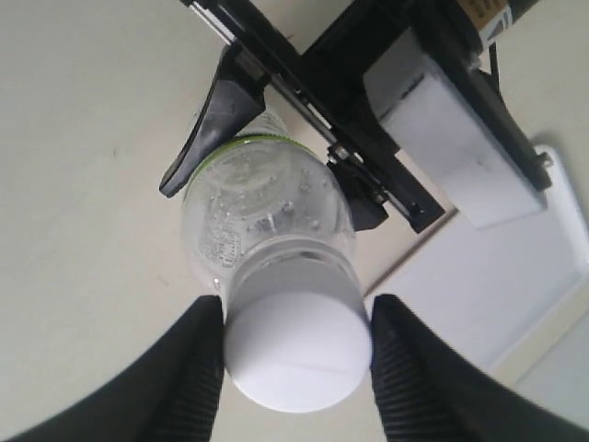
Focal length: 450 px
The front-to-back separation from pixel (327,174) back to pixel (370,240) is 234 millimetres.
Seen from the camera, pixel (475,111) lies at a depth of 131 millimetres.
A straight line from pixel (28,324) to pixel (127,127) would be 155 millimetres long.
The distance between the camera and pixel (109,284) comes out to 332 millimetres.
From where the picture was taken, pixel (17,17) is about 265 millimetres away.
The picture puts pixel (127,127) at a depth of 303 millimetres.
